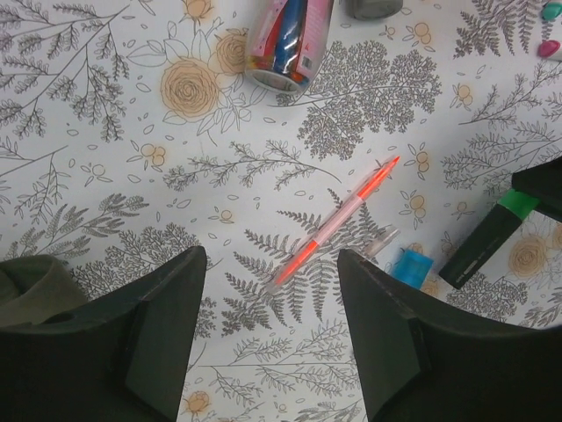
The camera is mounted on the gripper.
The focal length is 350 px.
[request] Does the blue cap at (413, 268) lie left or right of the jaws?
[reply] Right.
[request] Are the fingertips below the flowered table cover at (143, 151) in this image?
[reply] Yes.
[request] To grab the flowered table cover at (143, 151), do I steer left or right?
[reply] Left.
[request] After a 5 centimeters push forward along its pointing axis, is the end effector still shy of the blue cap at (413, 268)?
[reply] Yes.
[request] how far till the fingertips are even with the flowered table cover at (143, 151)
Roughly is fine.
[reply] About 0.11 meters.
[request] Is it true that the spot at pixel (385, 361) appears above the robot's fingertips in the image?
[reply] No.
